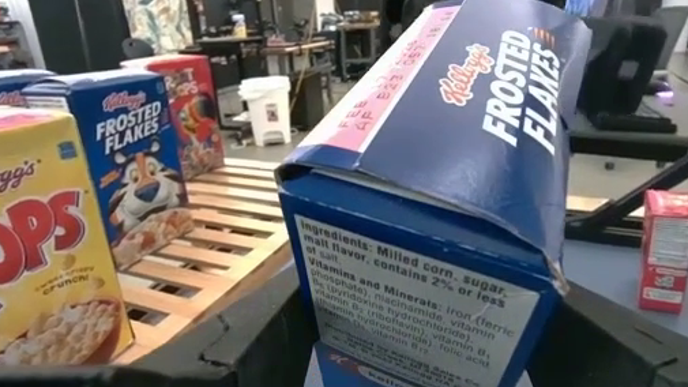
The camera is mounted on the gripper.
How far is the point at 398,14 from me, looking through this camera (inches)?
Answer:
12.4
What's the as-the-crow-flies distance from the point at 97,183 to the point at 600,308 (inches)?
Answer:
11.4
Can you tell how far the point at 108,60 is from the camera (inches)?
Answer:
205.2
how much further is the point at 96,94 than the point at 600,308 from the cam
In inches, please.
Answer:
8.1
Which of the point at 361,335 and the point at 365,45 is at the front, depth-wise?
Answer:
point at 361,335
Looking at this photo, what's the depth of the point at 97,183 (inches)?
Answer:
11.2
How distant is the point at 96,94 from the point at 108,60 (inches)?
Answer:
225.5
